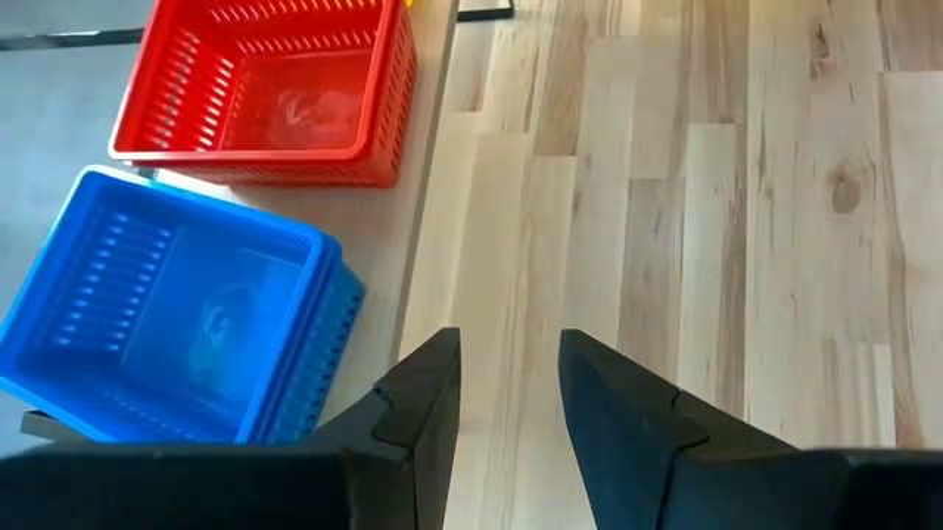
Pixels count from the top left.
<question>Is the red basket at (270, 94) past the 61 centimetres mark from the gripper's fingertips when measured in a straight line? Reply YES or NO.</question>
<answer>NO.</answer>
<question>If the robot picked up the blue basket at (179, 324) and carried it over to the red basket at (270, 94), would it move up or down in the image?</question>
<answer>up</answer>
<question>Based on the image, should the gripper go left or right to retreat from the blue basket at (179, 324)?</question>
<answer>right</answer>
